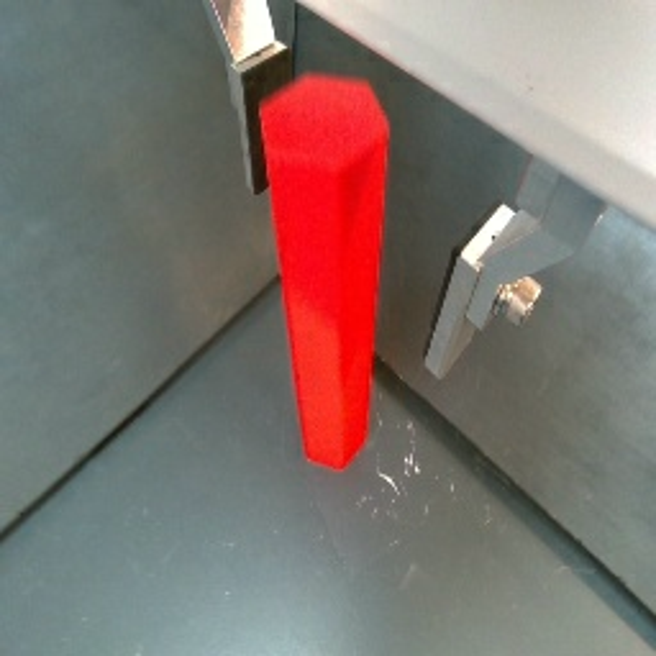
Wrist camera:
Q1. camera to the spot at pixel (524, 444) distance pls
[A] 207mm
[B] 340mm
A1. [A] 207mm

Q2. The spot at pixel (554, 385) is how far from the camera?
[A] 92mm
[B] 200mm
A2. [B] 200mm

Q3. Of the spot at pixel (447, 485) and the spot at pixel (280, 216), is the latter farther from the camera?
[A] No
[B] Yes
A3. [A] No

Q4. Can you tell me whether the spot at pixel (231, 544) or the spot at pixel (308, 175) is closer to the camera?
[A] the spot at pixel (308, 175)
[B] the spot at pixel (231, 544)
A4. [A] the spot at pixel (308, 175)

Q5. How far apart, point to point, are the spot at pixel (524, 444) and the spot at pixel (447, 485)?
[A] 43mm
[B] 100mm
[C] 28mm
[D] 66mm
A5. [A] 43mm

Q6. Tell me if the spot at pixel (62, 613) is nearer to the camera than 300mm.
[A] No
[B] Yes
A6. [B] Yes

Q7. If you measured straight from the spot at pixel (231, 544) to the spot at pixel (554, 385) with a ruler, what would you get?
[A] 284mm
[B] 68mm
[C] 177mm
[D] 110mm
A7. [C] 177mm

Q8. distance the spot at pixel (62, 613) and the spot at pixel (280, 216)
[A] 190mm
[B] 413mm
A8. [A] 190mm

